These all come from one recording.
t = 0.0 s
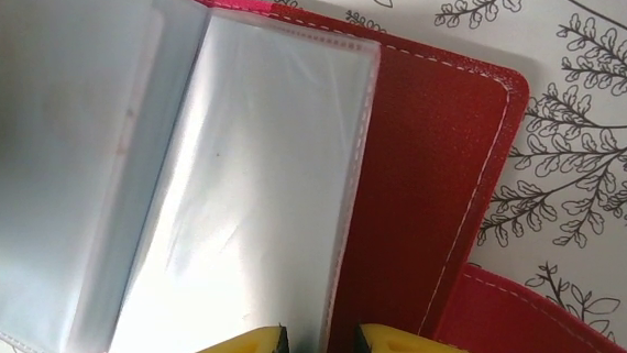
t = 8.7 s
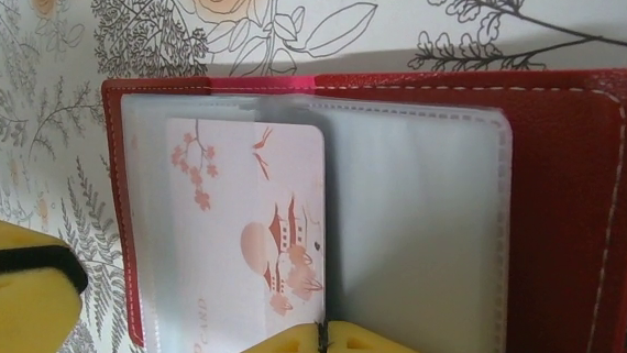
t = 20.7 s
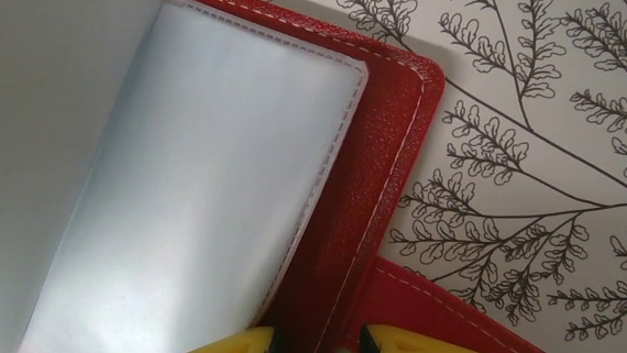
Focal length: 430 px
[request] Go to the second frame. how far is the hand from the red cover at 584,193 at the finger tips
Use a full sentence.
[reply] The straight-line distance between the gripper tips and the red cover at 584,193 is 6.0 cm.
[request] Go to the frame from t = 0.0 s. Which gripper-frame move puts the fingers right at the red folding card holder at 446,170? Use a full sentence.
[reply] Getting the fingertips onto the red folding card holder at 446,170 requires moving 2.8 cm to the right, 3.4 cm up and 1.7 cm forward.
